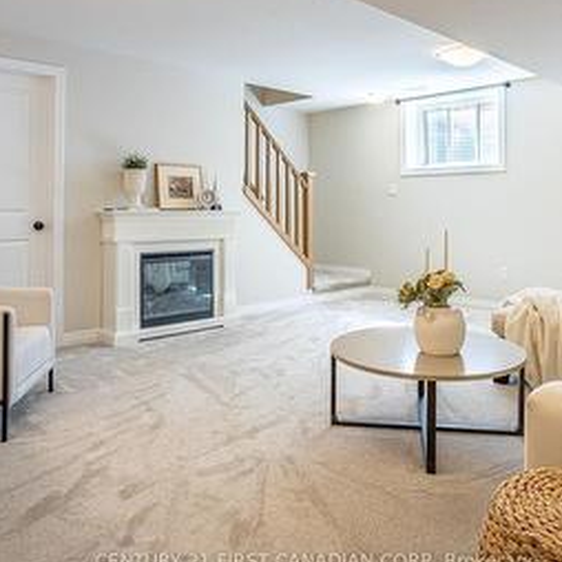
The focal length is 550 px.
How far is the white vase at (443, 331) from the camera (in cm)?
263.3
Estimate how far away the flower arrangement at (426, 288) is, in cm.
266.0
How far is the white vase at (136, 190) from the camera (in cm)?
449.6
